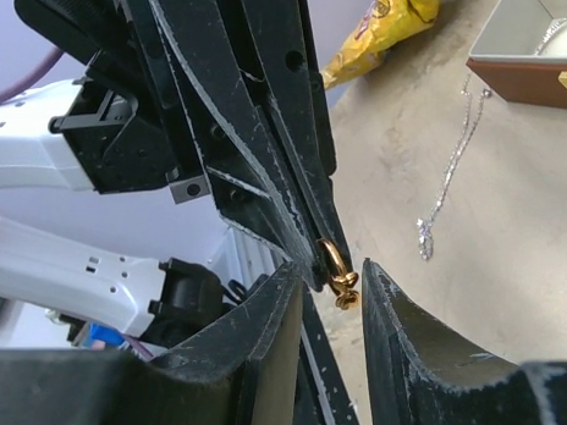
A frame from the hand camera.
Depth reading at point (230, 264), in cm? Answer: 75.9
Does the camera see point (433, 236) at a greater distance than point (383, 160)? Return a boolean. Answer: false
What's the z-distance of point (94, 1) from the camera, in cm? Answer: 23.9
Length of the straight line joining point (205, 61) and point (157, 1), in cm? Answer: 2.5
